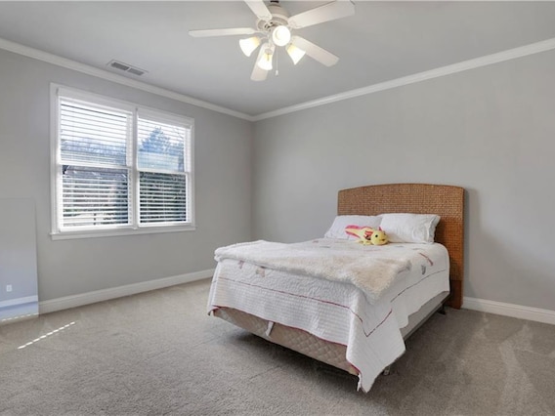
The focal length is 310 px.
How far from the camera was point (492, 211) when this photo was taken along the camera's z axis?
309 centimetres

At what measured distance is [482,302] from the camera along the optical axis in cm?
315

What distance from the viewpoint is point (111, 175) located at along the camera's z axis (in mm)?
3725

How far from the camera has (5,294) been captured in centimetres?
296

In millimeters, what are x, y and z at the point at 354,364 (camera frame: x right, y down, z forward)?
(406, 828, 1630)

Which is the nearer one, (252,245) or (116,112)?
(252,245)

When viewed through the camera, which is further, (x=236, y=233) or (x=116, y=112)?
(x=236, y=233)

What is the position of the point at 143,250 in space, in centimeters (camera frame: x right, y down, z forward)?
(-169, 54, 400)

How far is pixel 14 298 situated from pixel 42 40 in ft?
7.88

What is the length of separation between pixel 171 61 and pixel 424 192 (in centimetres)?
308

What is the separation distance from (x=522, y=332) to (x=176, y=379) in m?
2.80

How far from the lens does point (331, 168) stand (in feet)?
14.3

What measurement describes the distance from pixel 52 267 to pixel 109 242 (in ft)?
1.92

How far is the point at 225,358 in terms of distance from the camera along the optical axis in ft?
7.39

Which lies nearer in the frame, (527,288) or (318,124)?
(527,288)

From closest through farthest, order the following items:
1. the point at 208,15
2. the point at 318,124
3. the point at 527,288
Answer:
the point at 208,15 < the point at 527,288 < the point at 318,124

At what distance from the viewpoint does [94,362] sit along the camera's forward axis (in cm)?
223

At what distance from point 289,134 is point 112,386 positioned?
387 cm

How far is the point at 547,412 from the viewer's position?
1.61m

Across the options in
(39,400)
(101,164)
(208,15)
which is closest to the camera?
(39,400)

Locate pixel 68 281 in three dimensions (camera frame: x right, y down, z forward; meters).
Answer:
(-2.23, 0.79, 3.41)

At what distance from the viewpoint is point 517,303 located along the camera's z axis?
2.96 meters

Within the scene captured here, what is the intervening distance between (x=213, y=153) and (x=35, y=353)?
3183mm
